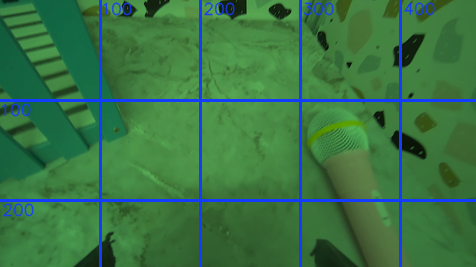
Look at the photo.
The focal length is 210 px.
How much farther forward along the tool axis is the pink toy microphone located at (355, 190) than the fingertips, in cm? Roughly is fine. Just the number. 7
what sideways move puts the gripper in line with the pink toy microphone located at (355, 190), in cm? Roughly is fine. right by 12
